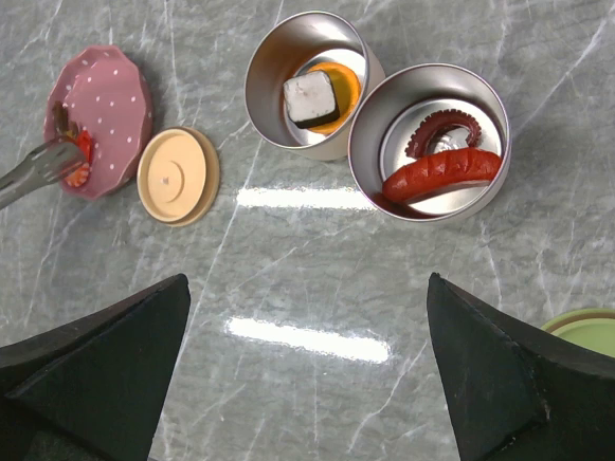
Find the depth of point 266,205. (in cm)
43.3 cm
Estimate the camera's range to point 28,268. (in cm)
62.5 cm
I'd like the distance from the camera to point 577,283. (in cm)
30.4 cm
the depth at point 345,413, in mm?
386 mm
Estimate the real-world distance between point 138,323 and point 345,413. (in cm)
32.2 cm
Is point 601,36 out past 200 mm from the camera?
Yes
